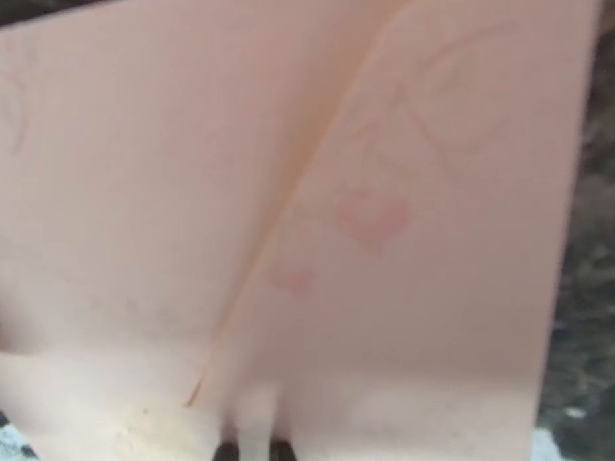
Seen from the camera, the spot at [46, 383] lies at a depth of 94 mm.
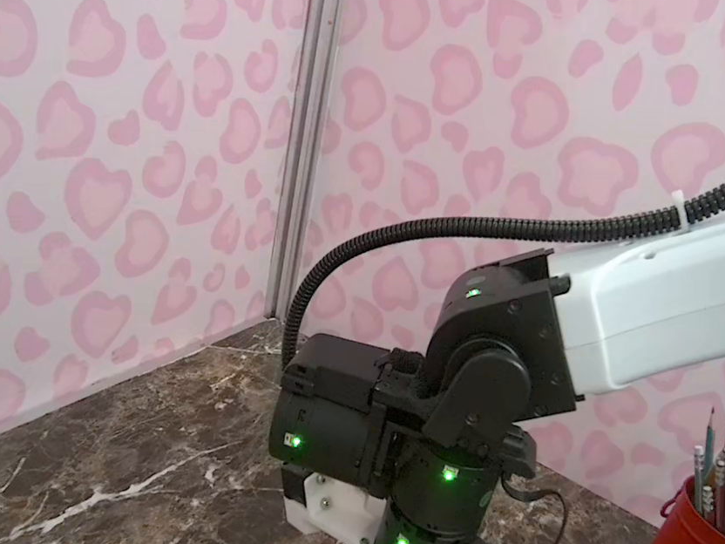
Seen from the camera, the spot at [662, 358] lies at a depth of 240 mm.
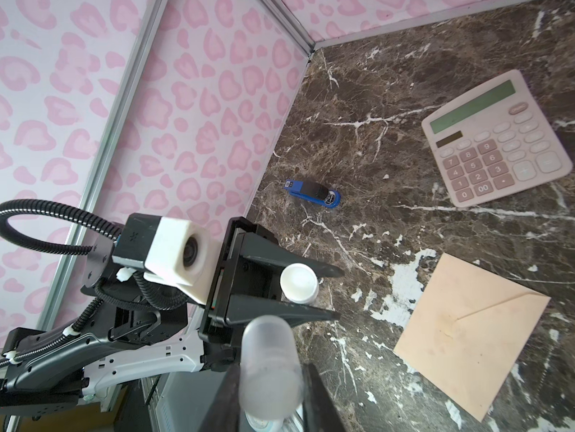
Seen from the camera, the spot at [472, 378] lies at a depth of 323 mm.
